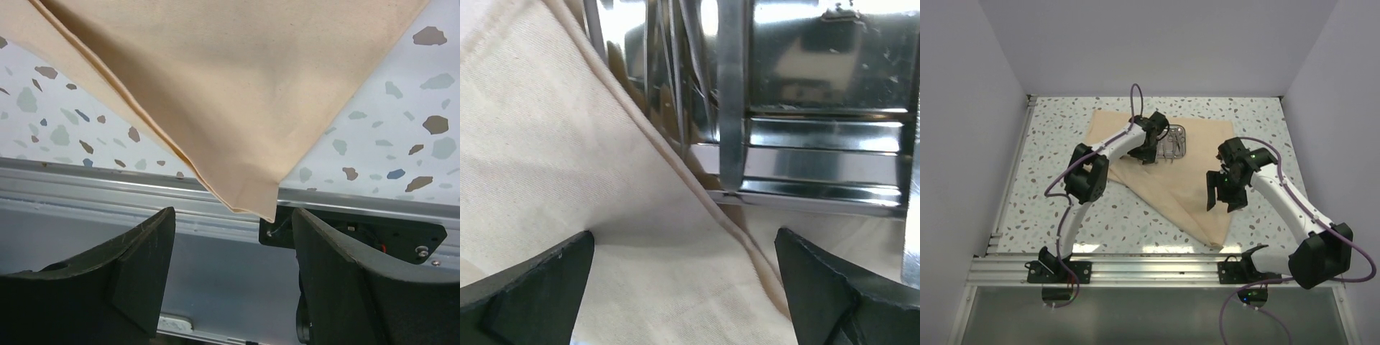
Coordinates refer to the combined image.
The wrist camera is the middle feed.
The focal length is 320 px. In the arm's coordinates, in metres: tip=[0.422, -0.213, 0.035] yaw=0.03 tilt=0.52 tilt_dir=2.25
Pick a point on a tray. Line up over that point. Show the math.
Tray: at (827, 83)
Where the gripper would land: (687, 231)
Error right in the picture ≈ 0.051 m
Error up in the picture ≈ 0.069 m
Picture right, in the arm's axes = (cos(yaw), sin(yaw)) = (cos(0.03), sin(0.03)) = (1.000, 0.030)
Picture up, in the arm's axes = (-sin(yaw), cos(yaw)) = (-0.030, 1.000)
Move = error right * picture right + error up * picture up = 0.051 * (1.000, 0.030) + 0.069 * (-0.030, 1.000) = (0.049, 0.071) m
Goal = tip + move = (0.422, -0.213) + (0.049, 0.071) = (0.471, -0.142) m
Distance to move = sqrt(0.049^2 + 0.071^2) = 0.086 m
Lined up before the move (within 0.02 m)? 0.086 >= 0.02, so no
